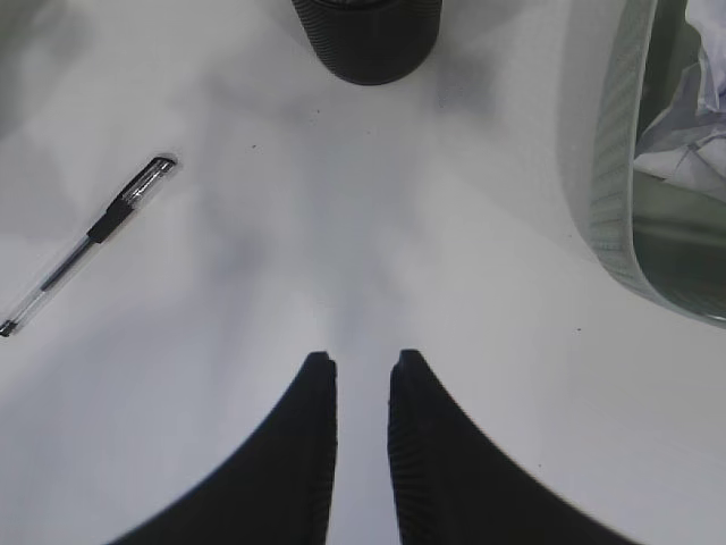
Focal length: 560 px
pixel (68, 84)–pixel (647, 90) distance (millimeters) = 343
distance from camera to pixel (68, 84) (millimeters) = 348
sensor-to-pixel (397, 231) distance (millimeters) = 328
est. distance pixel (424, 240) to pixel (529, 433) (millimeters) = 125
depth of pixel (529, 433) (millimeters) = 321
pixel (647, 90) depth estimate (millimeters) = 312
